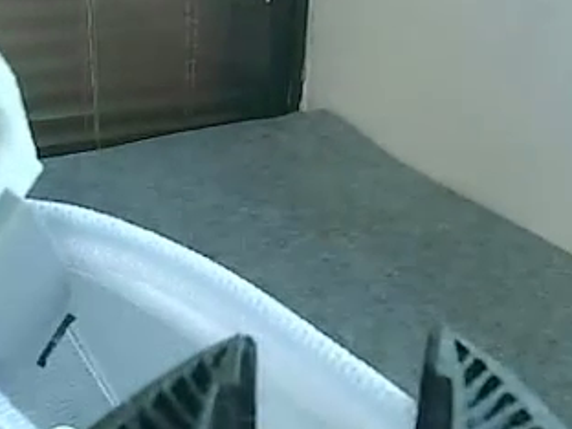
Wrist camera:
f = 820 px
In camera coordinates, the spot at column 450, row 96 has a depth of 26.0 inches.
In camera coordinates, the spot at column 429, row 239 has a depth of 22.1 inches.
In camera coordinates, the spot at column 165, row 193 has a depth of 22.6 inches.
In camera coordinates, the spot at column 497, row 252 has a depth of 21.9 inches.
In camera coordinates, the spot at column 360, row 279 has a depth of 19.9 inches.
